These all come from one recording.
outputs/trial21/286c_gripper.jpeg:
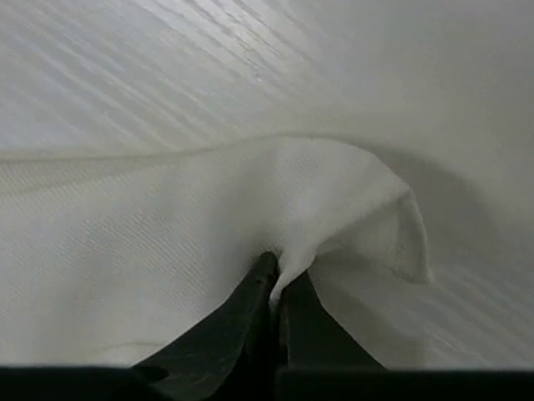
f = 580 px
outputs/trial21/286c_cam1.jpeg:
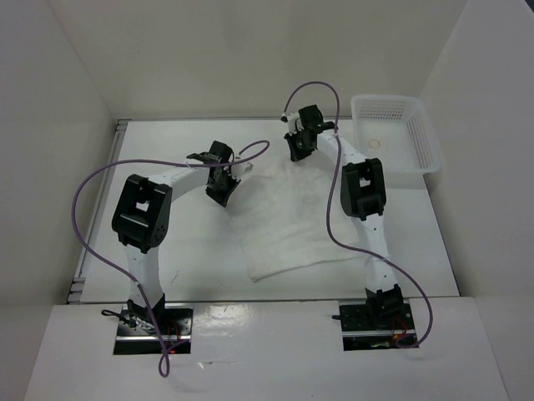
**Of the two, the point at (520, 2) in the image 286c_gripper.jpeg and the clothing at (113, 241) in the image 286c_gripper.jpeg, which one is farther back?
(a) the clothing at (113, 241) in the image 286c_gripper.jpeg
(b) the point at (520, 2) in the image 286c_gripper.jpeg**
(a) the clothing at (113, 241) in the image 286c_gripper.jpeg

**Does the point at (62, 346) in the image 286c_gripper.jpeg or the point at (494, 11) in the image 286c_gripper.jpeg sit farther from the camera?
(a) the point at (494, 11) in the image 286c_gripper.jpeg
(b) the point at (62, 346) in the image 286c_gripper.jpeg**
(b) the point at (62, 346) in the image 286c_gripper.jpeg

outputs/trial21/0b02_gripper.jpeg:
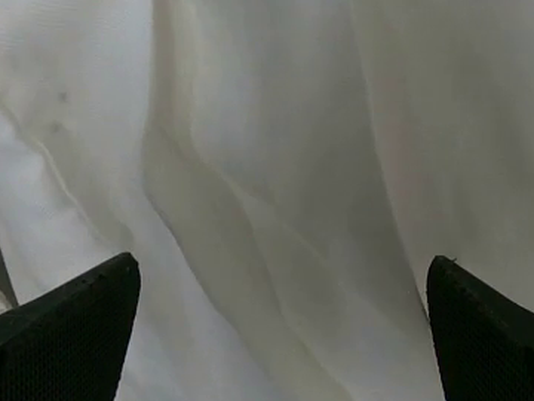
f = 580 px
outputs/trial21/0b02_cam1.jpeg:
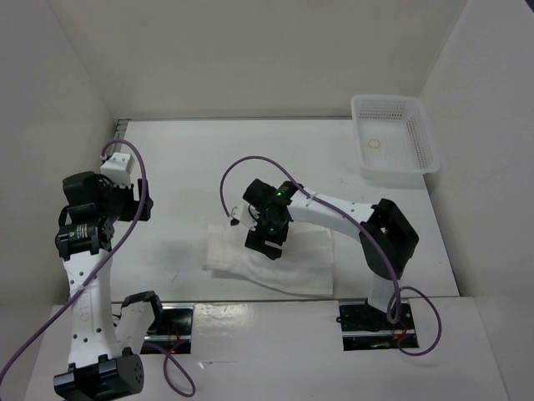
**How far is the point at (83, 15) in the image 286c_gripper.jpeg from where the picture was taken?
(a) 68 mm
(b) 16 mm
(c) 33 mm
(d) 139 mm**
(d) 139 mm

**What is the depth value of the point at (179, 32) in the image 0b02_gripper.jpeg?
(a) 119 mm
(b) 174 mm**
(b) 174 mm

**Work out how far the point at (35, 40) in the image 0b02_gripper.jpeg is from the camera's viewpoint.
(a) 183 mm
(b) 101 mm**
(a) 183 mm

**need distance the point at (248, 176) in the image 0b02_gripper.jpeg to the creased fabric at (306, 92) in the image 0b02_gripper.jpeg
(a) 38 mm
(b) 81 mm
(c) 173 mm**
(a) 38 mm

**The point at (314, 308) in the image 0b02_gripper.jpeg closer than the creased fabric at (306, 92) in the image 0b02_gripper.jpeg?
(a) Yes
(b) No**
(b) No

